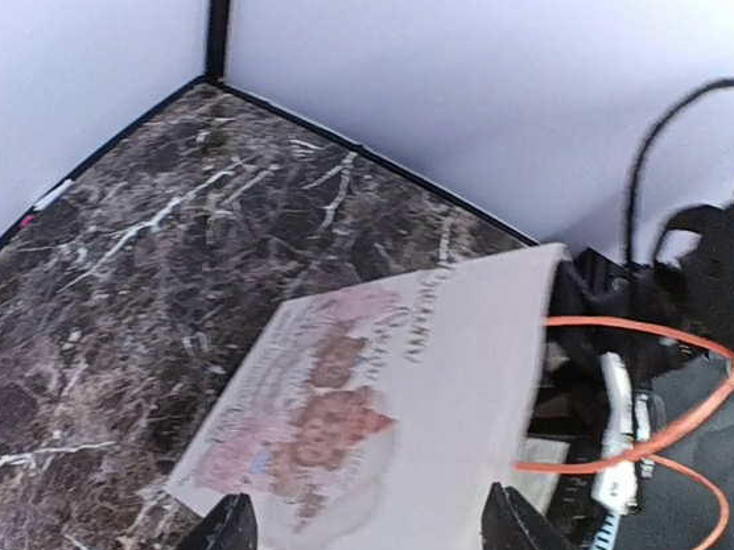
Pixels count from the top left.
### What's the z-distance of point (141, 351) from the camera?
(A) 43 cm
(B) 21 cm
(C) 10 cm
A

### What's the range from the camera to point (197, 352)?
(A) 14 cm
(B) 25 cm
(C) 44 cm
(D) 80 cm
C

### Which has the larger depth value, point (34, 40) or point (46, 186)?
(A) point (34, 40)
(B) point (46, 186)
B

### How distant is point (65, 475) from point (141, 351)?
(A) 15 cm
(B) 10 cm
A

